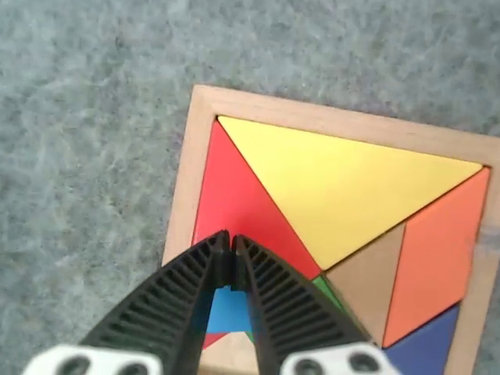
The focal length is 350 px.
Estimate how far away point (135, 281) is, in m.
0.15
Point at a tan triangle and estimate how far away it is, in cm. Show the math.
Location: (363, 277)
Edges: (327, 271), (393, 284)
Span in pixels = √((393 - 327)² + (284 - 271)²) = 67 px
True span ≈ 2.6 cm
Depth = focal length × true span / span in pixels = 350 × 2.6 / 67 = 13.6 cm
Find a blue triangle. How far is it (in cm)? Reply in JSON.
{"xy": [420, 353], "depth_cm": 13.9}
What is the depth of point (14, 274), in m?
0.15
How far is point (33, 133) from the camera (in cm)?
14.6
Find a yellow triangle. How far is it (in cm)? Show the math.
Location: (341, 191)
Edges: (325, 268), (350, 139)
Span in pixels = √((350 - 325)² + (268 - 139)²) = 131 px
True span ≈ 5.2 cm
Depth = focal length × true span / span in pixels = 350 × 5.2 / 131 = 13.9 cm
